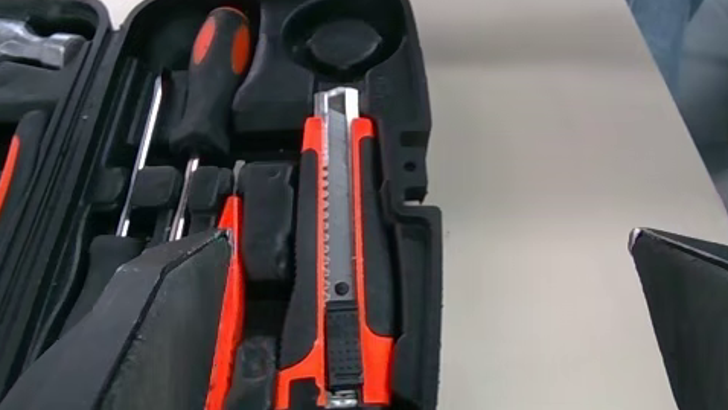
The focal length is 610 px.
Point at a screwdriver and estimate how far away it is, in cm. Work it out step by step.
Pixel: (221, 46)
Edges: (179, 118), (227, 129)
Span in pixels = √((227 - 179)² + (129 - 118)²) = 49 px
True span ≈ 2.2 cm
Depth = focal length · true span / span in pixels = 610 · 2.2 / 49 = 27.4 cm
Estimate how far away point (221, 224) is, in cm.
22.6
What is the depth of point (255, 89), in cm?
26.1
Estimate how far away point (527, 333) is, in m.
0.223
